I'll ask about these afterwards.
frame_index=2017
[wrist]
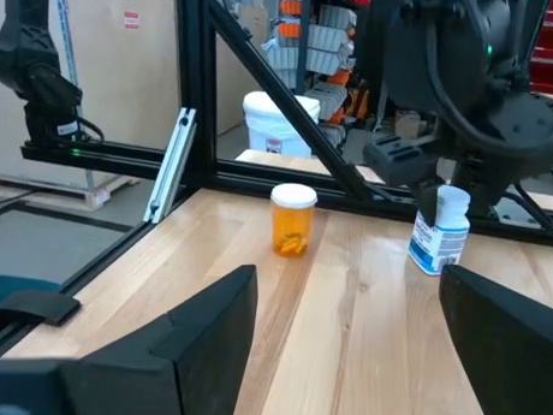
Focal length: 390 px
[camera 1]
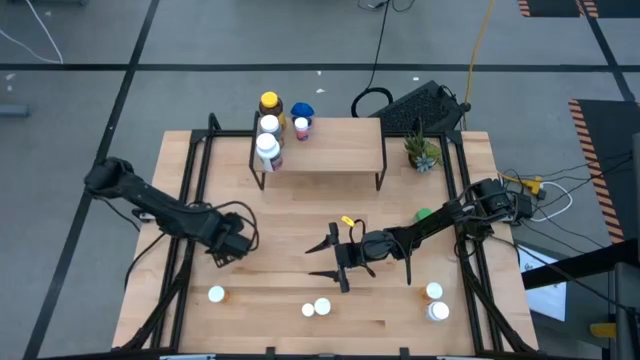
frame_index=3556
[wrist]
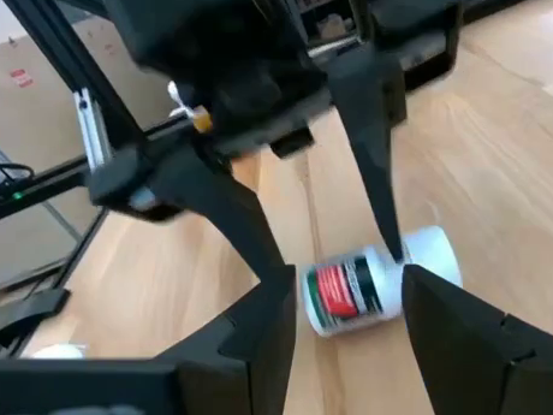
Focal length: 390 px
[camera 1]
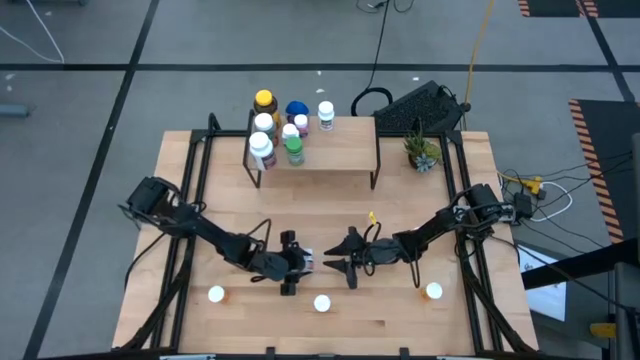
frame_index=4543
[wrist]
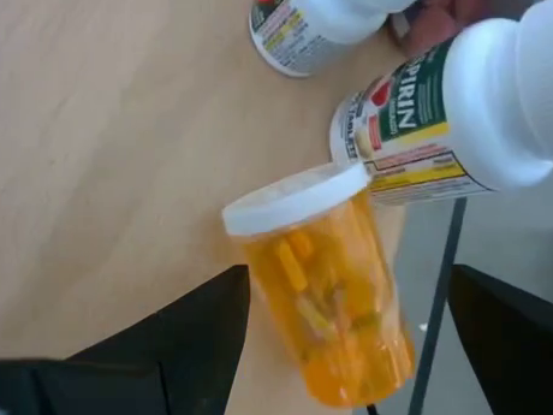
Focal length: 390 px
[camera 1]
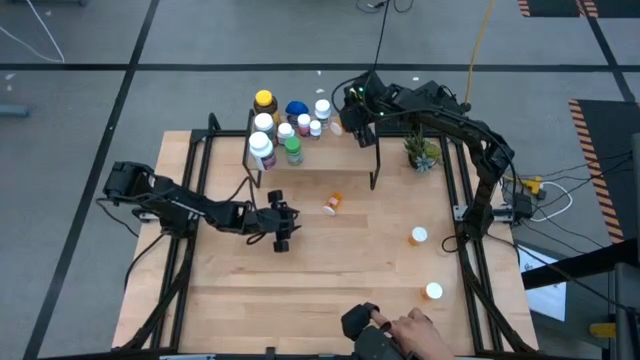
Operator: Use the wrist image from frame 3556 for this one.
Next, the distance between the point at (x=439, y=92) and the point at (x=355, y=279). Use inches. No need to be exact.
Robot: Around 10in.
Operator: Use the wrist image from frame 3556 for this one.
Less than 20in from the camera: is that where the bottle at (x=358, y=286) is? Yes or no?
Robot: Yes
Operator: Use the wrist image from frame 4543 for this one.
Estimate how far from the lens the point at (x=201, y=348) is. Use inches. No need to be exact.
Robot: 3in or so.
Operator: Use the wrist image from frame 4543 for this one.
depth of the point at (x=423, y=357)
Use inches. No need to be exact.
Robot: 57in from the camera.
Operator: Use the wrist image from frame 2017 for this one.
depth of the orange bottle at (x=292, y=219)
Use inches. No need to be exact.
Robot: That's 15in.
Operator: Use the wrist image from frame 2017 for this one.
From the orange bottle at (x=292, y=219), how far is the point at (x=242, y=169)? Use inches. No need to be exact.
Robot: Roughly 8in in a straight line.
